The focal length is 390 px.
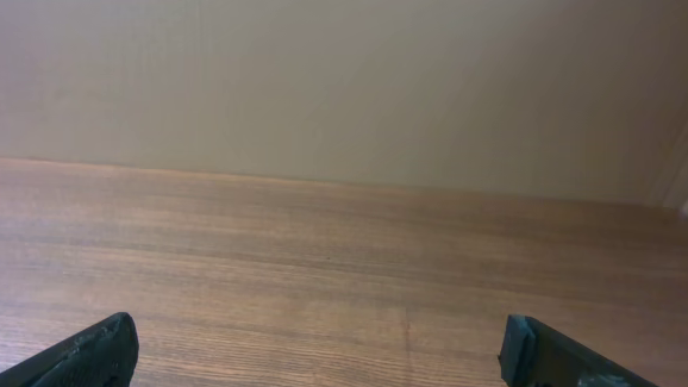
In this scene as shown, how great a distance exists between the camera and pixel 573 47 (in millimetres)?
542

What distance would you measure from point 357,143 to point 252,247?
24.9 cm

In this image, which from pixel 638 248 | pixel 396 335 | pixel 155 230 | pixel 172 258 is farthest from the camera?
pixel 638 248

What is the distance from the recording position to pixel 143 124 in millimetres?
603

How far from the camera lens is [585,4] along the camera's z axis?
1.706 ft

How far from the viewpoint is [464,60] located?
551mm

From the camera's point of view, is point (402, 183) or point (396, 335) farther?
point (402, 183)

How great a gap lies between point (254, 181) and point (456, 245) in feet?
1.053

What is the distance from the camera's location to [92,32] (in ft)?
1.778

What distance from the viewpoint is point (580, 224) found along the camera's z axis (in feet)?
1.833

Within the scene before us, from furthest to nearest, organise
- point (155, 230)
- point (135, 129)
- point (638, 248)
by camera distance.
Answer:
point (135, 129)
point (638, 248)
point (155, 230)

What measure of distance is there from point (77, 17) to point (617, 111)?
2.613 ft

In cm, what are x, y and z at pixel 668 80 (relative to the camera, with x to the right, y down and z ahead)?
(45.6, -15.9, 56.0)

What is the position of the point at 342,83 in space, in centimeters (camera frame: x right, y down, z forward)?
(-0.3, -16.1, 56.8)

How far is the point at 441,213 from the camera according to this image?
0.558 metres

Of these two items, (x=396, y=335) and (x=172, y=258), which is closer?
(x=396, y=335)

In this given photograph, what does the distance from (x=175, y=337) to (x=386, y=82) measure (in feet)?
1.405

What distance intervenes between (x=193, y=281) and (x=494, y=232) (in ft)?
1.240

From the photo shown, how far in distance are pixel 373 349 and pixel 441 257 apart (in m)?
0.168

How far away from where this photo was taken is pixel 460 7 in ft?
1.712

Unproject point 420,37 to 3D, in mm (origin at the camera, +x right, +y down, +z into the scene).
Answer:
(106, -216, 538)

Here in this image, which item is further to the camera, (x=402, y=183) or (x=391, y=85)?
(x=402, y=183)

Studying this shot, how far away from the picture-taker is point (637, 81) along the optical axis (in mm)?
561
